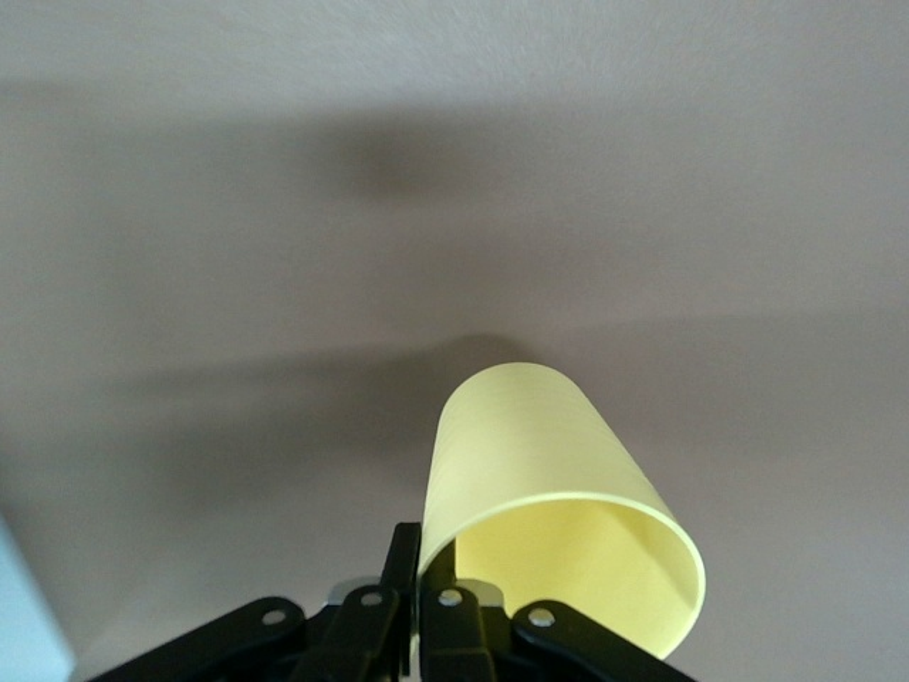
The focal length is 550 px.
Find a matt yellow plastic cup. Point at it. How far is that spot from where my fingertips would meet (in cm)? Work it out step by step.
Where the fingertips would meet: at (424, 555), depth ≈ 16.4 cm
Matt yellow plastic cup: at (557, 529), depth ≈ 22.0 cm
Ahead = object depth − fingertip depth = 22.0 − 16.4 = 5.6 cm
Right of the fingertips ≈ 5.0 cm
Down from the fingertips ≈ 1.1 cm
Total distance = √(ahead² + right² + down²) = √(5.6² + 5.0² + 1.1²) = 7.6 cm
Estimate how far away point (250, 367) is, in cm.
22.9
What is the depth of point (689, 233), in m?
0.214
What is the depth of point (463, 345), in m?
0.231
